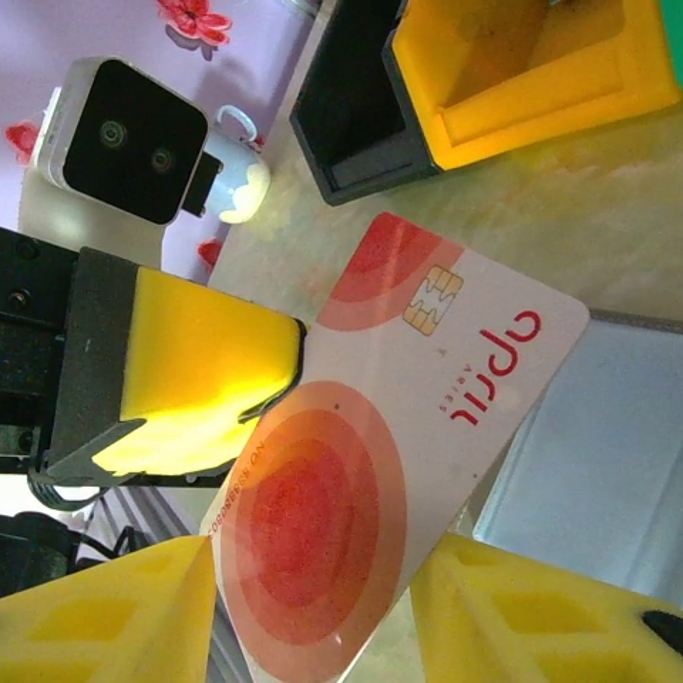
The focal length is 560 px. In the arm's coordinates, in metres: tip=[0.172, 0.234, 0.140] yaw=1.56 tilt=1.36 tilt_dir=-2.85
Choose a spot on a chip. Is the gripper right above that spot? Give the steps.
Chip: at (434, 298)
Spot straight below the gripper: (330, 564)
Gap right in the image: about 0.035 m
Gap up in the image: about 0.034 m
Image right, in the arm's axes = (cos(yaw), sin(yaw)) = (cos(1.56), sin(1.56)) = (0.011, 1.000)
Image up, in the arm's axes = (-sin(yaw), cos(yaw)) = (-1.000, 0.011)
Move = gap right * image right + gap up * image up = 0.035 * (0.011, 1.000) + 0.034 * (-1.000, 0.011) = (-0.034, 0.035) m
Goal = tip + move = (0.172, 0.234) + (-0.034, 0.035) = (0.138, 0.269) m
Length of the move = sqrt((-0.034)^2 + 0.035^2) = 0.049 m
Lined up (within 0.02 m)? 0.049 >= 0.02, so no
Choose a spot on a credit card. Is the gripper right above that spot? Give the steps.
Credit card: at (413, 413)
Spot straight below the gripper: (330, 564)
Gap right in the image: about 0.023 m
Gap up in the image: about 0.018 m
Image right, in the arm's axes = (cos(yaw), sin(yaw)) = (cos(1.56), sin(1.56)) = (0.011, 1.000)
Image up, in the arm's axes = (-sin(yaw), cos(yaw)) = (-1.000, 0.011)
Move = gap right * image right + gap up * image up = 0.023 * (0.011, 1.000) + 0.018 * (-1.000, 0.011) = (-0.018, 0.023) m
Goal = tip + move = (0.172, 0.234) + (-0.018, 0.023) = (0.154, 0.257) m
Length of the move = sqrt((-0.018)^2 + 0.023^2) = 0.029 m
Lined up (within 0.02 m)? 0.029 >= 0.02, so no
